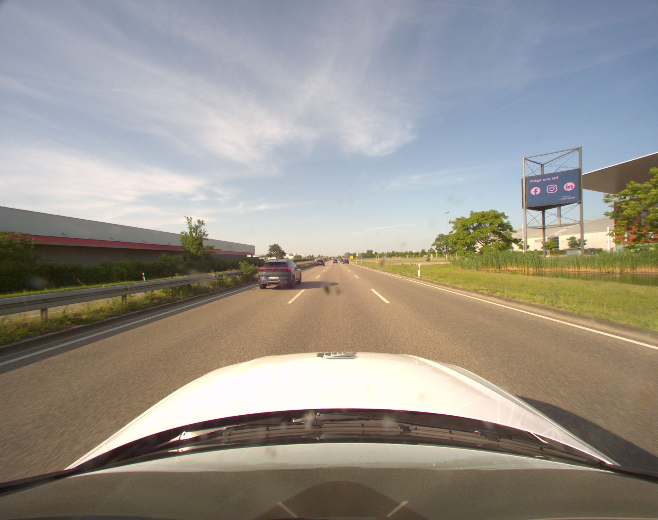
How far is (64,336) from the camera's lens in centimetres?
512

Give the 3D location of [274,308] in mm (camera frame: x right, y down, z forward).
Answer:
(-1918, 1574, 7912)

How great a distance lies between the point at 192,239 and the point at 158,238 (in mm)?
9943

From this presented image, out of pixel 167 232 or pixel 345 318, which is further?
pixel 167 232

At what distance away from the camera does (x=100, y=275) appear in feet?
99.2

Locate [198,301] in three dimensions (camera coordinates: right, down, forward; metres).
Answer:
(-5.26, 1.63, 9.56)

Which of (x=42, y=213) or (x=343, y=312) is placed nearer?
(x=343, y=312)

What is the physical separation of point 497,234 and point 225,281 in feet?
135

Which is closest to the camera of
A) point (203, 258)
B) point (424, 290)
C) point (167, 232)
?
point (424, 290)

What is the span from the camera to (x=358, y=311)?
722cm

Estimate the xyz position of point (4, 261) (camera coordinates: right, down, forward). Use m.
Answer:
(-29.72, 0.24, 22.26)

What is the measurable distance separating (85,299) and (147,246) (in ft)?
158

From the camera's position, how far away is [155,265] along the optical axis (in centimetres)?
3896

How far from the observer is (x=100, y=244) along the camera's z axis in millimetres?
36186

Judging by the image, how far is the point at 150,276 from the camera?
124 ft

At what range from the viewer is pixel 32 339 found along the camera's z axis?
181 inches

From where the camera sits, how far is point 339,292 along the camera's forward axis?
1146cm

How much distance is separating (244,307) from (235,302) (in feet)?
4.58

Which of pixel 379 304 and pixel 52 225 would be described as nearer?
pixel 379 304

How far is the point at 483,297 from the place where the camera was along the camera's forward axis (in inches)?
380

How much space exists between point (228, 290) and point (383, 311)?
29.2ft

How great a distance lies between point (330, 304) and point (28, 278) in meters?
31.9

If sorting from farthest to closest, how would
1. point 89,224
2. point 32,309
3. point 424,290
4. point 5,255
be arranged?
point 89,224
point 5,255
point 424,290
point 32,309
